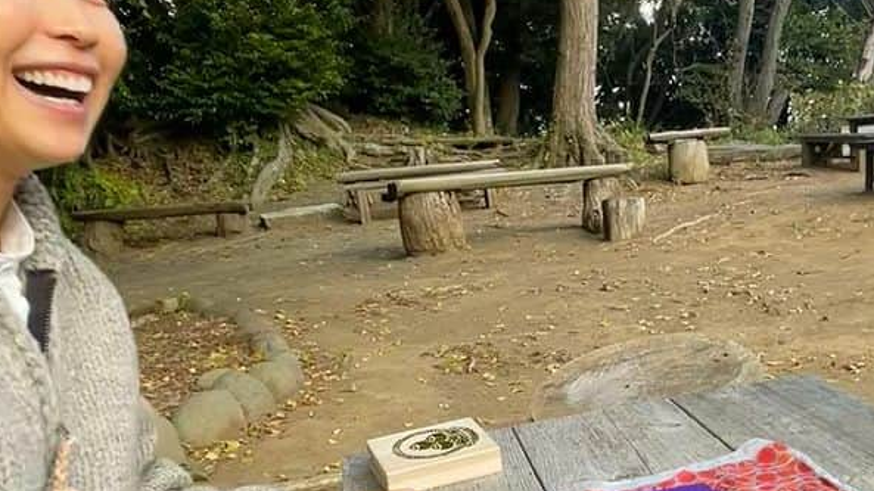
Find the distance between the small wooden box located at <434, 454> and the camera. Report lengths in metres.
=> Estimated at 1.199 m.
